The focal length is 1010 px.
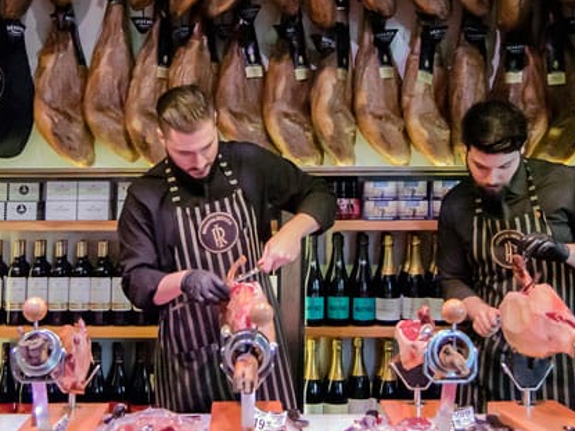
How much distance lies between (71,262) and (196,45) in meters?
1.09

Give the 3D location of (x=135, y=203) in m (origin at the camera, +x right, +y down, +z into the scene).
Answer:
(-0.49, -0.04, 3.21)

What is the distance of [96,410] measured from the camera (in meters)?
2.54

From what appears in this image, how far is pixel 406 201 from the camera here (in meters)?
4.00

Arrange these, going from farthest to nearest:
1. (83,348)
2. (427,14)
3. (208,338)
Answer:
1. (427,14)
2. (208,338)
3. (83,348)

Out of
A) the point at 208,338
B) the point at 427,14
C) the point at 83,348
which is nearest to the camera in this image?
the point at 83,348

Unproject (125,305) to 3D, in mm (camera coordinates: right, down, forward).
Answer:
(-653, 362, 4067)

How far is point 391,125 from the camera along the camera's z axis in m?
4.01

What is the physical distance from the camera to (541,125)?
400cm

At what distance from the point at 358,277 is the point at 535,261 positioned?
4.04ft

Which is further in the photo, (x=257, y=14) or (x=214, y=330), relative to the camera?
(x=257, y=14)

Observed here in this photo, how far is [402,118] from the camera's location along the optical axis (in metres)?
4.04

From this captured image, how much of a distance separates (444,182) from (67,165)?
156 centimetres

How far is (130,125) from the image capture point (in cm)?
397

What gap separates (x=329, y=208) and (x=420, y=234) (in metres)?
1.07

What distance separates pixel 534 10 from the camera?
4.16 metres

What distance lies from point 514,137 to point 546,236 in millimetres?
352

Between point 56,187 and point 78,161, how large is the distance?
159mm

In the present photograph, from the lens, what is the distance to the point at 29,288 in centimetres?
404

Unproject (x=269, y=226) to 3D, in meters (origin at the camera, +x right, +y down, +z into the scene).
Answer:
(-0.06, 0.04, 3.44)

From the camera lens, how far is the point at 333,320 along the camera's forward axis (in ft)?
13.3

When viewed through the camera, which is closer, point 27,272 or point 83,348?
point 83,348
